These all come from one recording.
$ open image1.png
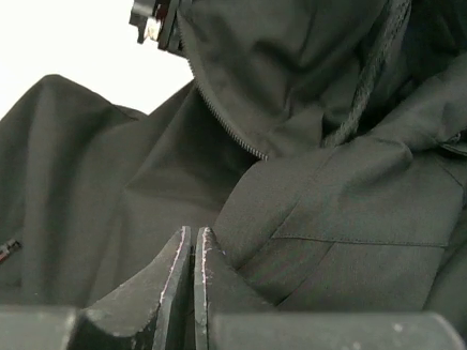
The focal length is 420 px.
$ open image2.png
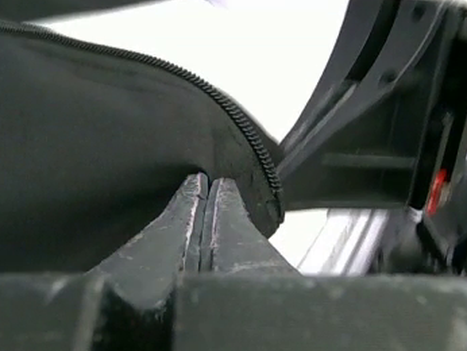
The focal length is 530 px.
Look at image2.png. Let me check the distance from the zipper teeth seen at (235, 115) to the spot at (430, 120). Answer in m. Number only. 0.122
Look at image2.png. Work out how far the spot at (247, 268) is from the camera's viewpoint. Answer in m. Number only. 0.085
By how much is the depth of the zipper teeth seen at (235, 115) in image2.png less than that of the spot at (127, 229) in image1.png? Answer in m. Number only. 0.087
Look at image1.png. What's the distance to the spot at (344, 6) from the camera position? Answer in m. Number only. 0.225
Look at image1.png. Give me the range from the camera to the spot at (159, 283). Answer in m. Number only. 0.093
